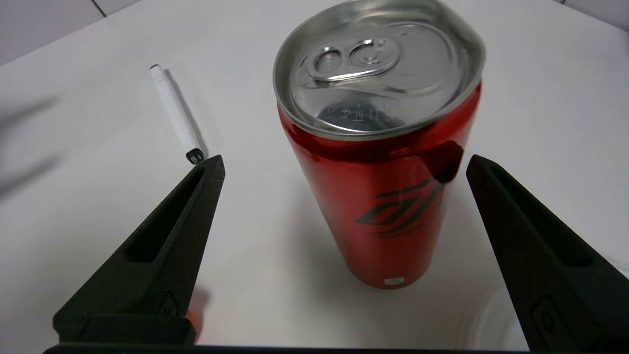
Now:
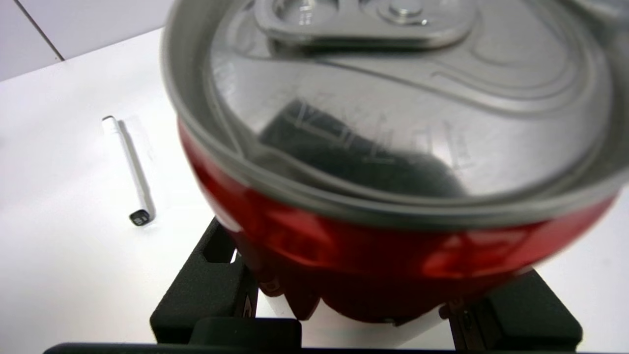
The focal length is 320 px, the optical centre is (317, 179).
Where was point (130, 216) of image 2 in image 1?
[187, 155]
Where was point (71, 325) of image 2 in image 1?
hidden
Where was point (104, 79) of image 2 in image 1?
[145, 32]
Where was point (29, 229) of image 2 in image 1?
[98, 171]
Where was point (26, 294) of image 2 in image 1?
[105, 224]
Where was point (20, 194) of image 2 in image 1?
[87, 141]
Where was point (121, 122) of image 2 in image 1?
[166, 70]
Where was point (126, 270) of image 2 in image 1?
hidden
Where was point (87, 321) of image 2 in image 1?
hidden
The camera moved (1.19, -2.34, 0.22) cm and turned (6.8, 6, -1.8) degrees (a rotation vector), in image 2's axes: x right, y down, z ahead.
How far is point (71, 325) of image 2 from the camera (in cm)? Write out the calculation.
Same point in image 1: hidden, so can't triangulate
Depth by eye ~ 21.6 cm
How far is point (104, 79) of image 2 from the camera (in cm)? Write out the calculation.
Same point in image 1: (145, 32)
Lens distortion: small
Corrected for the turn = (145, 32) rotated by (-6.8, -6, 1.8) degrees = (113, 62)
Shift in y = 62 - 79 = -17 px
Pixels from centre = 62 - 179 = -117 px
Depth = (focal length * move down - pixels from centre * move ahead) / shift = (320 * (-2.34) - (-117) * 0.22) / (-17) = (-748.8 - (-25.74)) / (-17) = -723.06 / (-17) = 42.5 cm
